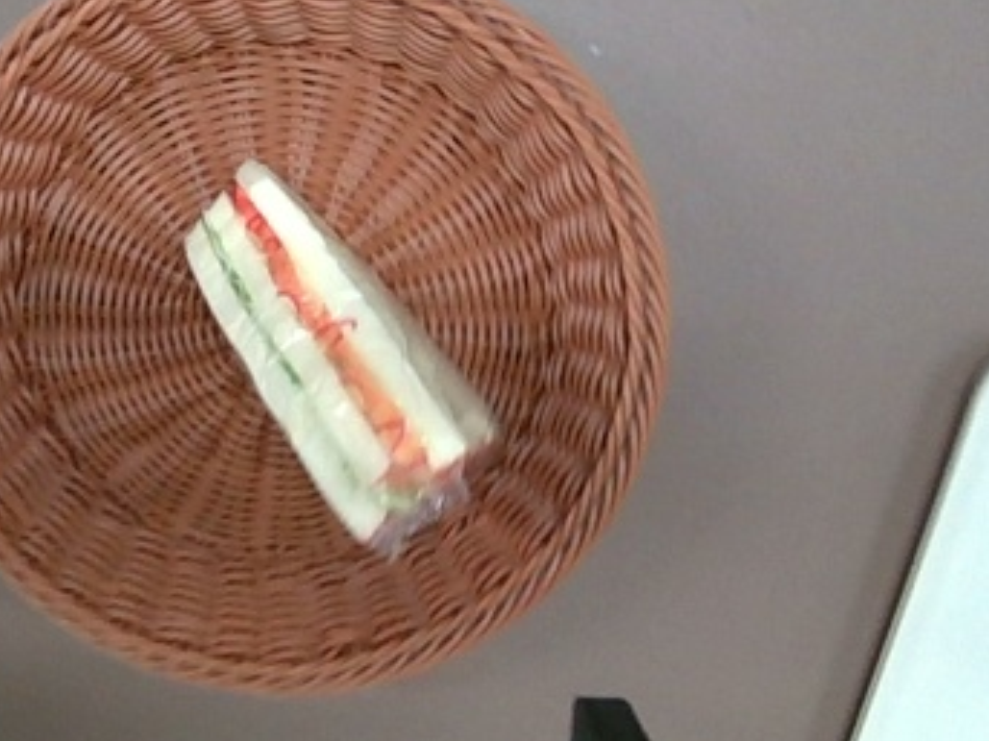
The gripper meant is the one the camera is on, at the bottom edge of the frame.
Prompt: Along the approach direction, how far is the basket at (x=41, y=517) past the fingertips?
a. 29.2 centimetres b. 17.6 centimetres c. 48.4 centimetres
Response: a

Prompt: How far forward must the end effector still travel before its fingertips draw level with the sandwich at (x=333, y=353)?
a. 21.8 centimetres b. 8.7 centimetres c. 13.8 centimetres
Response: a

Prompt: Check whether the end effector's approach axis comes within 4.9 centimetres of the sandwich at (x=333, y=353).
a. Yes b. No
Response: a

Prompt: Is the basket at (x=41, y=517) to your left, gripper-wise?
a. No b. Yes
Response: b

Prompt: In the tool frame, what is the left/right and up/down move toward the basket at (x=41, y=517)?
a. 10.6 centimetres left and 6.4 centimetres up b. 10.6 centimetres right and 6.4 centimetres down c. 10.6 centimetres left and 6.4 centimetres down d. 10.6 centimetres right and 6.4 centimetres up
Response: c

